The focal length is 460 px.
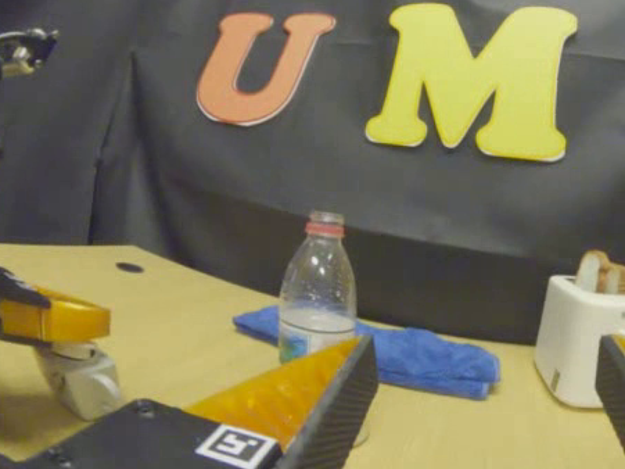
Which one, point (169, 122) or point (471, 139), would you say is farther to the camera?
point (169, 122)

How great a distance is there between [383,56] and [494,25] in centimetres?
22.8

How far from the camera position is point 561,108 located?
2.002 feet

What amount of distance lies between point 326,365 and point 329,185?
720 mm

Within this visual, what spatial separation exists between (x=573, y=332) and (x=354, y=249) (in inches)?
17.56

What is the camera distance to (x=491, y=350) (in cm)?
67.7

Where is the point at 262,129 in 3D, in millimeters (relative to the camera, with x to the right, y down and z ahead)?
(-115, -242, 943)

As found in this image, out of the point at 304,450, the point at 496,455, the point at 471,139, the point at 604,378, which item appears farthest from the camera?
the point at 471,139

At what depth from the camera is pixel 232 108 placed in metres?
0.999

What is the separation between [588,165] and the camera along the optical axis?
59.0 centimetres

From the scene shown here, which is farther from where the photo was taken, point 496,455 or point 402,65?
point 402,65

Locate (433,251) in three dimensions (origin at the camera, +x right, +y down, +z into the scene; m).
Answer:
(0.201, 0.035, 0.741)

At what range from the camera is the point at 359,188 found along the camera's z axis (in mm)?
814

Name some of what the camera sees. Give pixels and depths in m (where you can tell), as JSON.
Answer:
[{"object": "bottle", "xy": [318, 286], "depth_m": 0.362}, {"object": "small white teapot", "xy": [86, 386]}]

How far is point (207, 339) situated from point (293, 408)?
20.26 inches

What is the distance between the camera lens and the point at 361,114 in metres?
0.824

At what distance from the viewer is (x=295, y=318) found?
0.364 meters

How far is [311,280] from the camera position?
36.3 cm
